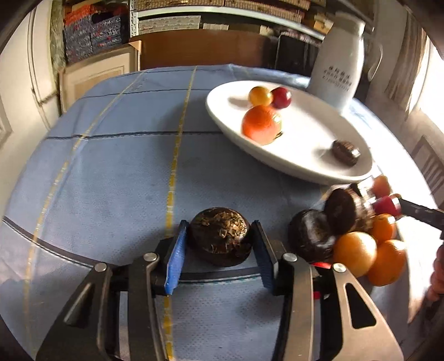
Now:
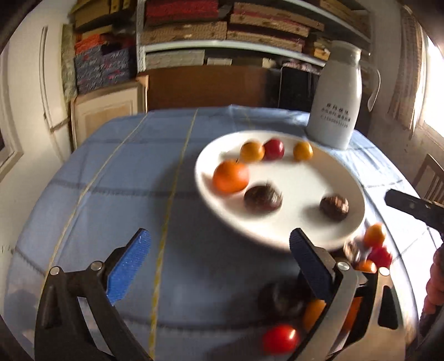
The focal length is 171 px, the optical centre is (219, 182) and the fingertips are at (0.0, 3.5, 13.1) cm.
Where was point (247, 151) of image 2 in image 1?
[257, 94]
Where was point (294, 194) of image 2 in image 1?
[305, 137]
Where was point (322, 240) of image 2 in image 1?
[339, 178]
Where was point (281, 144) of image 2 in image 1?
[288, 93]
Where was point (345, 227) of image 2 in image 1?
[357, 170]
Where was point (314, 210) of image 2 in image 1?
[326, 152]
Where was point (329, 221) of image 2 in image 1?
[341, 163]
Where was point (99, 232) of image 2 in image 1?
[97, 174]
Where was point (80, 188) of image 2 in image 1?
[75, 138]
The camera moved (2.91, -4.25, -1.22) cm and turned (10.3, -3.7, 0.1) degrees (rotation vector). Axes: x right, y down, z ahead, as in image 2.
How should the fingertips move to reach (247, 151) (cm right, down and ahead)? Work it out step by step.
Same point in image 1: (257, 94)
Lens distortion: too large to triangulate
Estimated depth ~ 26.2 cm
Right of the camera ~ 4.4 cm
Down from the camera ~ -4.9 cm
Offset = (right, down, depth) - fingertips = (4.4, -4.9, 26.2) - (0.0, 3.5, 13.1) = (4.4, -8.4, 13.1) cm
Would closing now pinch that exact spot? no
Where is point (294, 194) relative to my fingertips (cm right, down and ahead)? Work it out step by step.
Same point in image 1: (305, 137)
Lens distortion: too large to triangulate
Estimated depth ~ 22.7 cm
Right of the camera ~ 10.6 cm
Down from the camera ~ 1.6 cm
Offset = (right, down, depth) - fingertips = (10.6, 1.6, 22.7) - (0.0, 3.5, 13.1) = (10.6, -1.9, 9.6) cm
Would closing now pinch that exact spot? no
